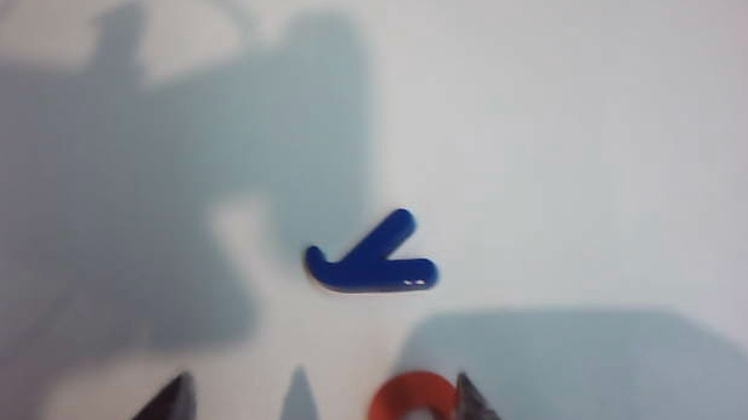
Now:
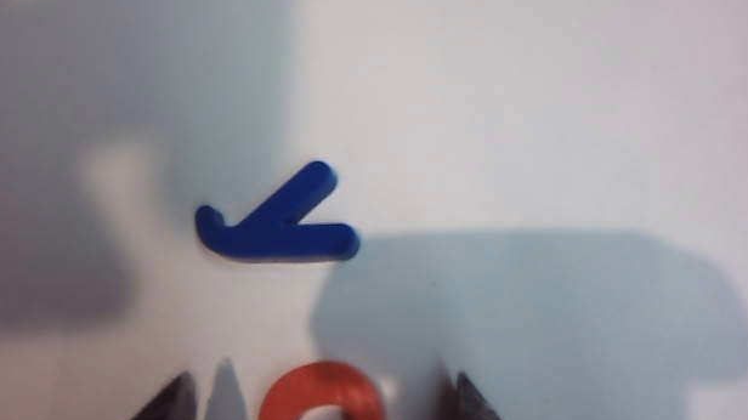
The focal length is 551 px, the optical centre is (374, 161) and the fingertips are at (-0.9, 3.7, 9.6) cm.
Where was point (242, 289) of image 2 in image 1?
[344, 313]
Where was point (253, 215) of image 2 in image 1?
[351, 253]
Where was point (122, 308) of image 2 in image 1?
[245, 332]
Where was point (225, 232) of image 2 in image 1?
[329, 267]
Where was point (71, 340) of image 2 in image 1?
[203, 359]
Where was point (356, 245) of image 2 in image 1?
[437, 277]
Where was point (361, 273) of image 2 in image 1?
[442, 300]
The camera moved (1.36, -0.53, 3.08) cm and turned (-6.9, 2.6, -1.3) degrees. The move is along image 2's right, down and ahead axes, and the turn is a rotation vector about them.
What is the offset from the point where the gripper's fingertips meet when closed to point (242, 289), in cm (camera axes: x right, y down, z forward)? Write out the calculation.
In image 1: (344, 313)
Lens distortion: small
Corrected for the turn = (344, 313) rotated by (6.9, -2.6, 1.3) degrees = (317, 243)
Disparity in x = 317 - 242 = 75 px
Pixels from centre = 317 - 374 = -57 px
Depth = (focal length * move right - pixels from centre * move ahead) / disparity = (551 * 1.36 - (-57) * 3.08) / 75 = (749.36 - (-175.56)) / 75 = 924.92 / 75 = 12.3 cm
Right of the camera = (x - centre x) * depth / focal length = (242 - 374) * 12.3 / 551 = -2.9 cm
Down from the camera = (y - centre y) * depth / focal length = (289 - 161) * 12.3 / 551 = 2.9 cm
From the fingertips = (right, down, depth) - fingertips = (-2.9, 2.9, 12.3) - (-0.9, 3.7, 9.6) = (-2.0, -0.8, 2.7) cm
Would the fingertips close on that exact spot? no
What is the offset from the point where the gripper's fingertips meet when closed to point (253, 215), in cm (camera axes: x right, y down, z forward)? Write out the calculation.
In image 1: (351, 253)
Lens distortion: small
Corrected for the turn = (351, 253) rotated by (6.9, -2.6, 1.3) degrees = (325, 185)
Disparity in x = 325 - 253 = 72 px
Pixels from centre = 325 - 374 = -49 px
Depth = (focal length * move right - pixels from centre * move ahead) / disparity = (551 * 1.36 - (-49) * 3.08) / 72 = (749.36 - (-150.92)) / 72 = 900.28 / 72 = 12.5 cm
Right of the camera = (x - centre x) * depth / focal length = (253 - 374) * 12.5 / 551 = -2.7 cm
Down from the camera = (y - centre y) * depth / focal length = (215 - 161) * 12.5 / 551 = 1.2 cm
From the fingertips = (right, down, depth) - fingertips = (-2.7, 1.2, 12.5) - (-0.9, 3.7, 9.6) = (-1.8, -2.5, 2.9) cm
Would the fingertips close on that exact spot? no
